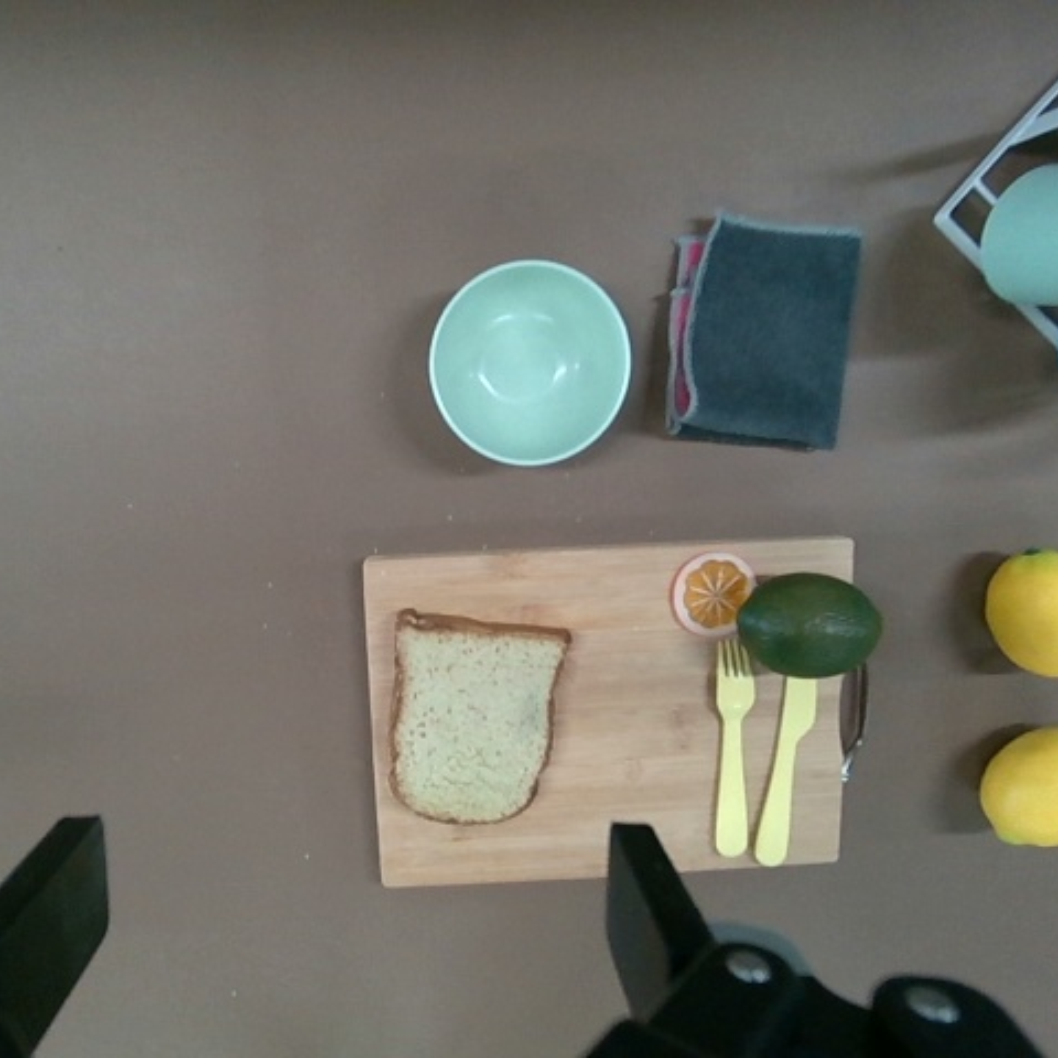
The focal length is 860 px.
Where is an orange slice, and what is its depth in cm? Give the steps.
Pixel: (713, 585)
Edge pixels: (692, 631), (726, 555)
Span in the image = sqrt((726 - 692)^2 + (631 - 555)^2) = 83 px
Physical span: about 5.6 cm
Depth = focal length * physical span / span in the image = 860 * 5.6 / 83 = 58.0 cm
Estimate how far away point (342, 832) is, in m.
0.61
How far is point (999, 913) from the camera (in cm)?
62.8
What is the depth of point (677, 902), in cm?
12.0
